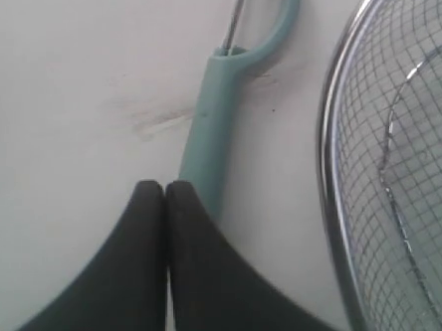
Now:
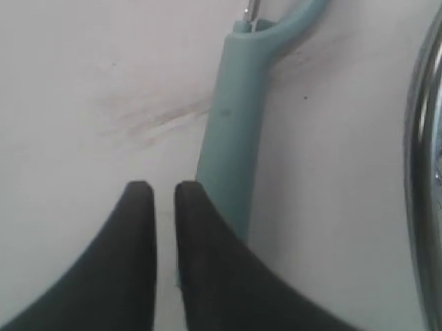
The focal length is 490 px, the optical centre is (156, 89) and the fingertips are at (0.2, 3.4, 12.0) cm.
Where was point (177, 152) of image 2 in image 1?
[169, 146]
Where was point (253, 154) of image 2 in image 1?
[224, 148]
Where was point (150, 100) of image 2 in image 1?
[150, 105]
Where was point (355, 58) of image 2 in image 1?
[312, 81]
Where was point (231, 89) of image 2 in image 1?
[209, 97]
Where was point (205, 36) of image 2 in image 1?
[193, 57]
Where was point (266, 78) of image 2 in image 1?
[239, 92]
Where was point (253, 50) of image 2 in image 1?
[228, 69]
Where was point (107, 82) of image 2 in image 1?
[117, 89]
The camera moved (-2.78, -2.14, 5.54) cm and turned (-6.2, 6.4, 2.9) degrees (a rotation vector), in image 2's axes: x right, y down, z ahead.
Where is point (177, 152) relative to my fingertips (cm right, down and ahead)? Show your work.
Same point in image 1: (169, 146)
Lens distortion: small
Corrected for the turn = (169, 146) rotated by (6.2, -6.4, -2.9) degrees = (116, 93)
Parallax in x = 116 - 177 = -61 px
Pixels from centre = 116 - 156 = -40 px
Depth = (focal length * move right - pixels from centre * move ahead) / parallax = (490 * (-2.78) - (-40) * 5.54) / (-61) = (-1362.2 - (-221.6)) / (-61) = -1140.6 / (-61) = 18.7 cm
Right of the camera = (x - centre x) * depth / focal length = (177 - 156) * 18.7 / 490 = 0.8 cm
Down from the camera = (y - centre y) * depth / focal length = (152 - 89) * 18.7 / 490 = 2.4 cm
Offset = (right, down, depth) - fingertips = (0.8, 2.4, 18.7) - (0.2, 3.4, 12.0) = (0.6, -1.0, 6.7) cm
Is that point where the fingertips would close? no
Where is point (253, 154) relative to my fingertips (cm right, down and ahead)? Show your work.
Same point in image 1: (224, 148)
Lens distortion: small
Corrected for the turn = (224, 148) rotated by (6.2, -6.4, -2.9) degrees = (170, 92)
Parallax in x = 170 - 253 = -83 px
Pixels from centre = 170 - 156 = 14 px
Depth = (focal length * move right - pixels from centre * move ahead) / parallax = (490 * (-2.78) - 14 * 5.54) / (-83) = (-1362.2 - 77.56) / (-83) = -1439.76 / (-83) = 17.3 cm
Right of the camera = (x - centre x) * depth / focal length = (253 - 156) * 17.3 / 490 = 3.4 cm
Down from the camera = (y - centre y) * depth / focal length = (154 - 89) * 17.3 / 490 = 2.3 cm
Offset = (right, down, depth) - fingertips = (3.4, 2.3, 17.3) - (0.2, 3.4, 12.0) = (3.2, -1.1, 5.3) cm
Is that point where the fingertips would close? no
